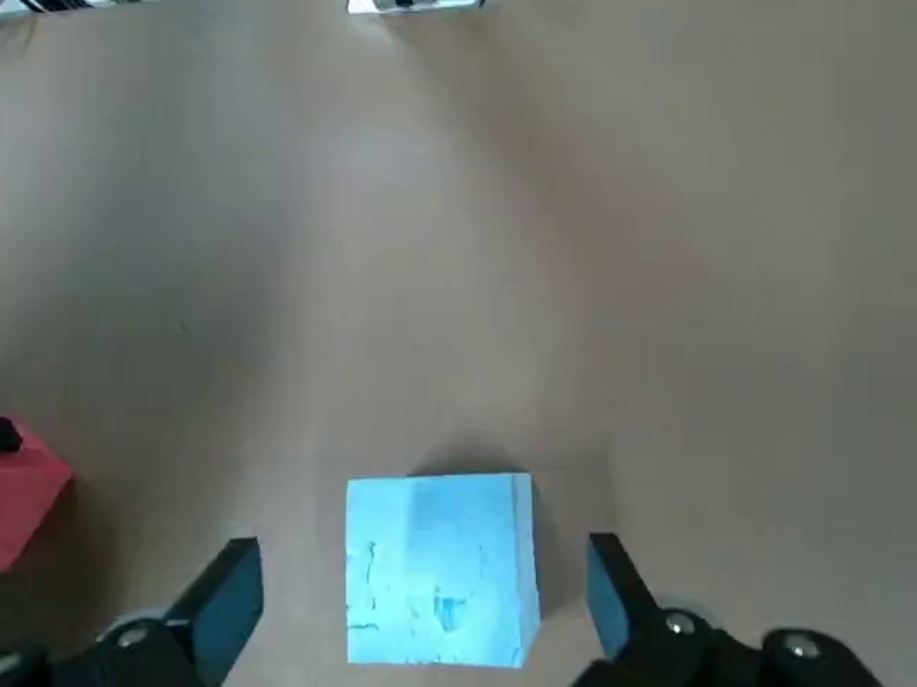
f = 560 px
**sideways and vertical correction to aim the gripper at the blue block near (440,547) (m)? Return JSON. Count right and up as positive.**
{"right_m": 0.002, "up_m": -0.013}

**does the red foam block near (36,475) fall within 0.5 m of gripper tips
Return JSON.**
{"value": true}

**How far must the end effector move forward until its tips are level with the blue block near (440,547) (m)? Return JSON.**
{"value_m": 0.021}

